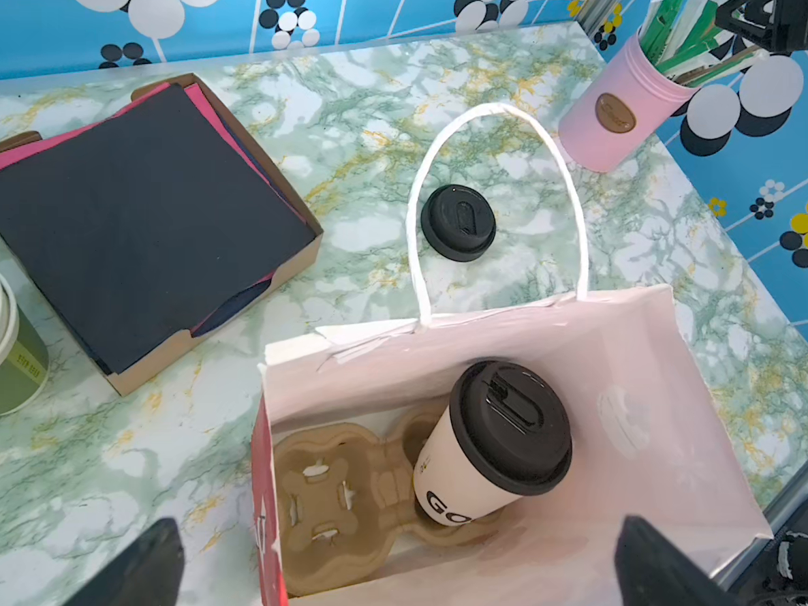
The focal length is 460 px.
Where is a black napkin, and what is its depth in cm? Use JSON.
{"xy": [139, 224], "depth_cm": 36.1}
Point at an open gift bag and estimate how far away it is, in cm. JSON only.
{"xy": [655, 393], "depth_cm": 27.4}
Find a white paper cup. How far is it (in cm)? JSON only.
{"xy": [479, 465], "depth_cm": 25.9}
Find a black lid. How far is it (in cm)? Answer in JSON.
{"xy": [511, 425], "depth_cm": 26.5}
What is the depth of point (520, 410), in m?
0.273
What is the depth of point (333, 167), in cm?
49.5
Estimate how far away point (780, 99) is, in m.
0.615
